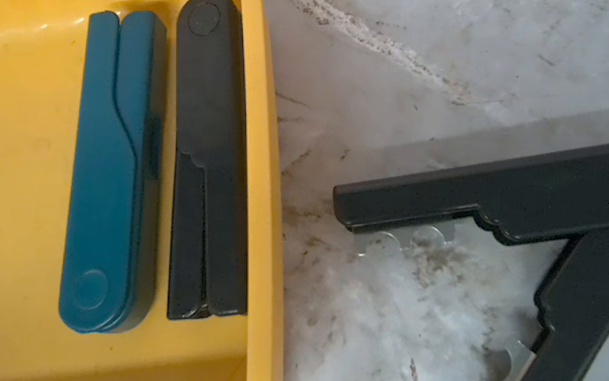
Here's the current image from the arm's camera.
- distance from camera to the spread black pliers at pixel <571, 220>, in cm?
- That's 19.1 centimeters.
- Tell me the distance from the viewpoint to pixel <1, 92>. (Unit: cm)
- Around 29.1 centimeters.
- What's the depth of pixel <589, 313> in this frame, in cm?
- Looks like 18.8 centimeters.
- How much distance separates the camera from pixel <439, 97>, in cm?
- Somewhere near 24.0 centimeters.
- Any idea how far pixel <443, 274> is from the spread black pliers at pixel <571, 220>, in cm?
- It's about 5.8 centimeters.
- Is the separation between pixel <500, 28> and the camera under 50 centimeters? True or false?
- True.
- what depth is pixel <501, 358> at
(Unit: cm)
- 21.3 centimeters or so.
